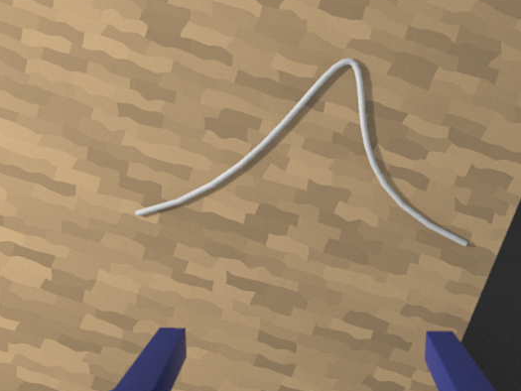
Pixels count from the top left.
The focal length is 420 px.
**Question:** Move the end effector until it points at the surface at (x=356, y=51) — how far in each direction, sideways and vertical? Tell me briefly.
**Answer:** The move is 41 millimeters to the right and 116 millimeters up.

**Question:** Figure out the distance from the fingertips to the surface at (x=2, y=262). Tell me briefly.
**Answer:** Around 340 millimeters, I'd say.

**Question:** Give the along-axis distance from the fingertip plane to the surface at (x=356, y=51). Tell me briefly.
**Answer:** 220 millimeters ahead.

